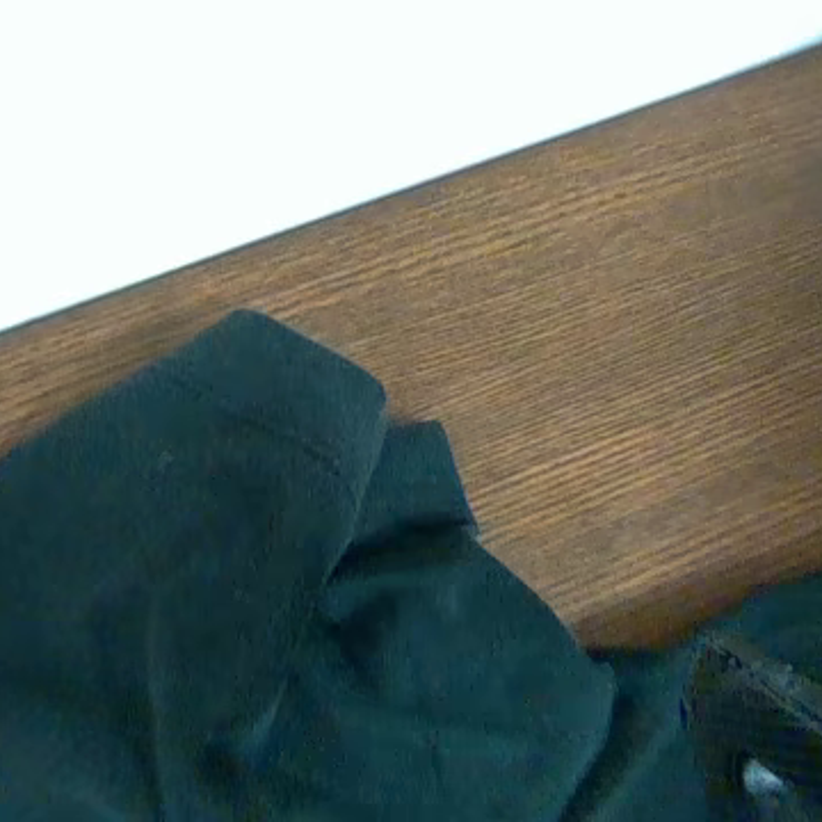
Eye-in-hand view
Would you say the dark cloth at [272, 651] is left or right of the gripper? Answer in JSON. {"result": "left"}
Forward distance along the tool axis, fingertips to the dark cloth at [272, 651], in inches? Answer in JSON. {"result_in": 2.5}
